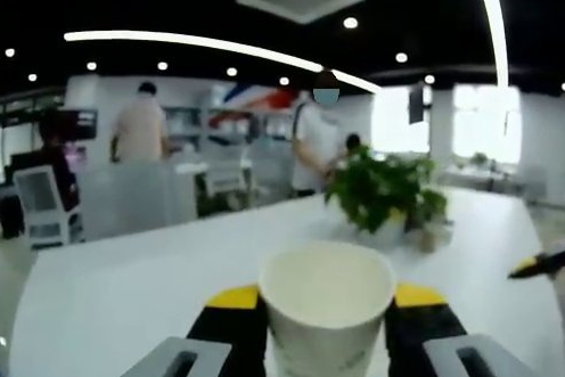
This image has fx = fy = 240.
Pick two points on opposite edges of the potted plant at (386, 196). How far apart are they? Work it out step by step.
True size ≈ 26.8 cm
Edge pixels: (378, 241), (394, 155)
Size in pixels = √((394 − 378)² + (241 − 155)²) = 87 px
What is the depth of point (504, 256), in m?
0.56
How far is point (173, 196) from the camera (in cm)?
82.2
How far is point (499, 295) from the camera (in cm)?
39.1
